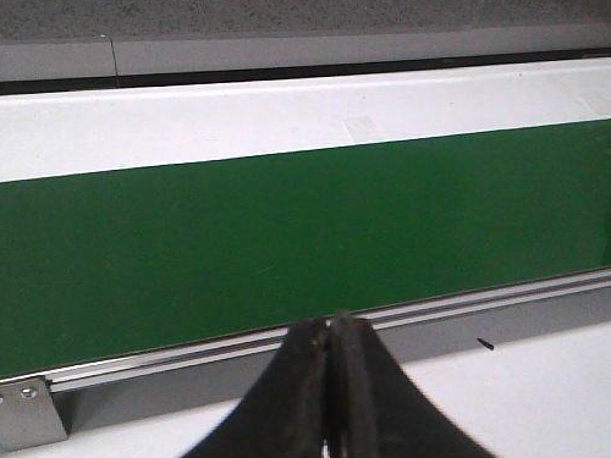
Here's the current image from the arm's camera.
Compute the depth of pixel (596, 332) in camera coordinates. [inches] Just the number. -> 17.2
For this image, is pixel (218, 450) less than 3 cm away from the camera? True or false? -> False
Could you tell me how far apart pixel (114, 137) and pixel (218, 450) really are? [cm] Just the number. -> 51.3
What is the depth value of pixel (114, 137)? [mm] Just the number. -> 547
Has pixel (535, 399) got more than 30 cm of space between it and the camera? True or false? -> True
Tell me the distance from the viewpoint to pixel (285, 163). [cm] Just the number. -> 43.8
